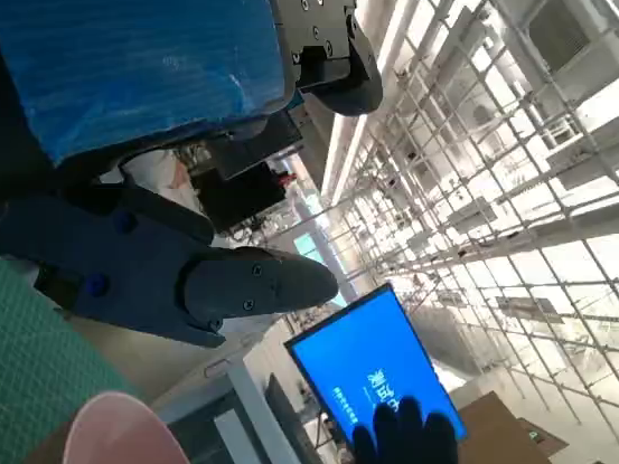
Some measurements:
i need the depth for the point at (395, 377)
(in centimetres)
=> 123.3 centimetres or so.
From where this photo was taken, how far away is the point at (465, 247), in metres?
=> It's roughly 4.790 metres from the lens.
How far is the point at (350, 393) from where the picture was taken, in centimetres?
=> Its depth is about 120.1 centimetres.
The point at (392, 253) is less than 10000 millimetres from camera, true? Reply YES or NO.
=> YES
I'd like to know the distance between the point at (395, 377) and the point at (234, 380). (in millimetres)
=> It's about 466 millimetres.
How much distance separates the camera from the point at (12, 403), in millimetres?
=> 339 millimetres, roughly.
